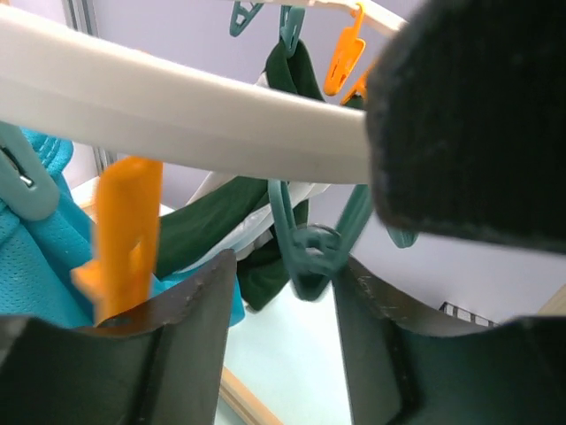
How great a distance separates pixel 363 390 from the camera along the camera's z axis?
92mm

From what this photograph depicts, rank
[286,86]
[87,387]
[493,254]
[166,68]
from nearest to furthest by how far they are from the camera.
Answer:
[87,387] < [166,68] < [286,86] < [493,254]

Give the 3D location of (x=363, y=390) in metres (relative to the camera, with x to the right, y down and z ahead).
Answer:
(0.022, 0.047, 0.093)

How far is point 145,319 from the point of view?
0.08 metres

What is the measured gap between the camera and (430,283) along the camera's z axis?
0.57 metres

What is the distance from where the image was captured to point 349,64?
0.30m

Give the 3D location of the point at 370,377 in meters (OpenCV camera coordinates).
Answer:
(0.022, 0.039, 0.084)

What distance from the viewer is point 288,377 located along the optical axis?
448mm

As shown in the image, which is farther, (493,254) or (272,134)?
(493,254)

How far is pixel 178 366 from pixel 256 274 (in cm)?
43.4

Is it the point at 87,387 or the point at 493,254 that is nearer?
the point at 87,387

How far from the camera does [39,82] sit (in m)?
0.07

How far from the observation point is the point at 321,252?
11.5cm

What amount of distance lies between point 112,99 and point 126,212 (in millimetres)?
27

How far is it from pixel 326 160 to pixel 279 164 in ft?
0.04

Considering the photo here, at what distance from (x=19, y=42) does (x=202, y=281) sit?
71 mm

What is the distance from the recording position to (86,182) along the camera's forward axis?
0.67 m
